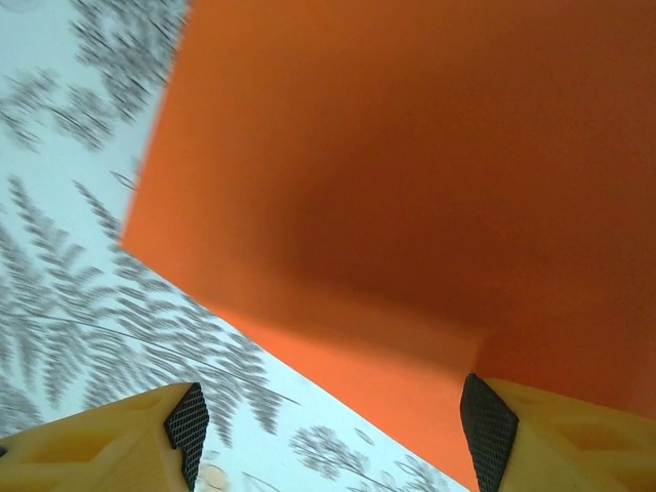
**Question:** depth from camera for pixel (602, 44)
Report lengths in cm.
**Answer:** Roughly 7.3 cm.

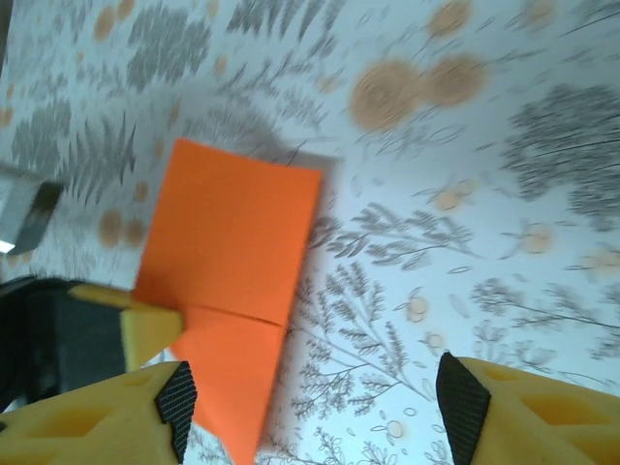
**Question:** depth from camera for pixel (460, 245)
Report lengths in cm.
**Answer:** Roughly 20.0 cm.

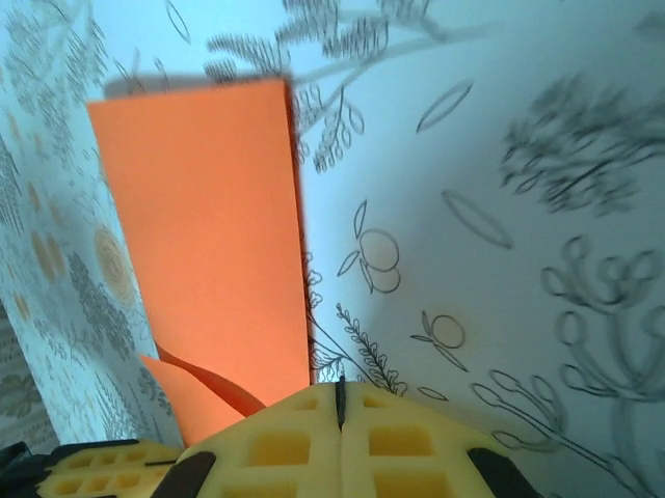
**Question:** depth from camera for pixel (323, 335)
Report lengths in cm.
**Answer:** Roughly 10.1 cm.

